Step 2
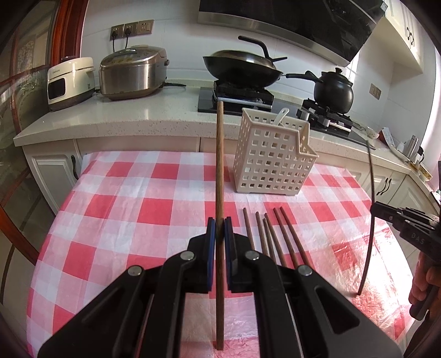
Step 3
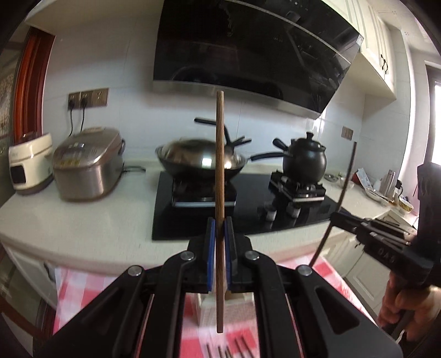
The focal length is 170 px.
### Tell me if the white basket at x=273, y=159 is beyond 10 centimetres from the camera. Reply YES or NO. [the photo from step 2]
YES.

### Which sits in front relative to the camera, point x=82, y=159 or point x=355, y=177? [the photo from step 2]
point x=82, y=159

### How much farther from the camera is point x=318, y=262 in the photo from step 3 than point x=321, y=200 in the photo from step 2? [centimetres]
11.7

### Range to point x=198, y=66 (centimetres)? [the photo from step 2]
75.4

